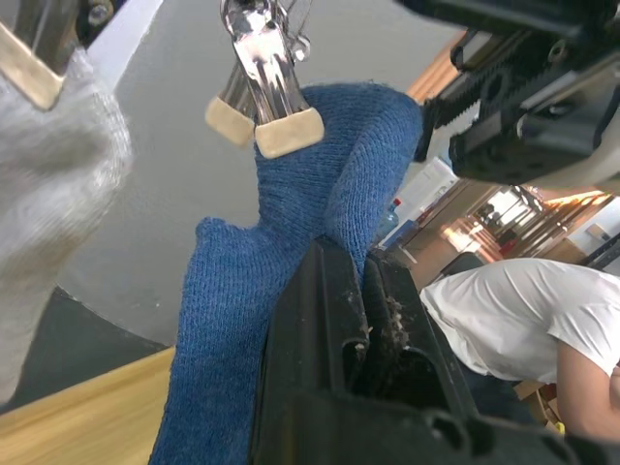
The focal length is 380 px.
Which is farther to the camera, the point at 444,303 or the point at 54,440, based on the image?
the point at 444,303

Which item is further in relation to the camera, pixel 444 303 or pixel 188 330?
pixel 444 303

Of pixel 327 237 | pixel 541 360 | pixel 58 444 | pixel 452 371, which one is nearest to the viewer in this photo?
pixel 452 371

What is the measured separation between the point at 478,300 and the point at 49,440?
92.2 cm

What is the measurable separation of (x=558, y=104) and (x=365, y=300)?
0.250 ft

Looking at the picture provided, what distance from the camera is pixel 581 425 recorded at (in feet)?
2.470

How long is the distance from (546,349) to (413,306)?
1009 millimetres

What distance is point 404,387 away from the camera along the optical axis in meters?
0.062

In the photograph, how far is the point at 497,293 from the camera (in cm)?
93.5

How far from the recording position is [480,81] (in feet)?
0.422

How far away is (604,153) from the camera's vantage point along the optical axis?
0.106 m

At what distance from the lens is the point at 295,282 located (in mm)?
75

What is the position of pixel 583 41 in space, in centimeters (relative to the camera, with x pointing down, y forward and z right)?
(-4.5, 9.0, 6.5)

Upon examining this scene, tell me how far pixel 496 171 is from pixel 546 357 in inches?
37.97

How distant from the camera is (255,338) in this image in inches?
3.80

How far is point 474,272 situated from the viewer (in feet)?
3.175

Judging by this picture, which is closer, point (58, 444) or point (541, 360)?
point (58, 444)

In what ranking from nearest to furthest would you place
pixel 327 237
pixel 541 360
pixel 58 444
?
pixel 327 237 → pixel 58 444 → pixel 541 360

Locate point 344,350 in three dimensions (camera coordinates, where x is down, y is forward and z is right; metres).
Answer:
(0.019, 0.060, 0.005)

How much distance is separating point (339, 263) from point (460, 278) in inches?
38.66

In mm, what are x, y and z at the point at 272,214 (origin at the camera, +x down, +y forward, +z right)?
(-5, 124, -12)

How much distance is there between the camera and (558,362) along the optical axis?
0.840 meters

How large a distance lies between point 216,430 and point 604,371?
36.97 inches
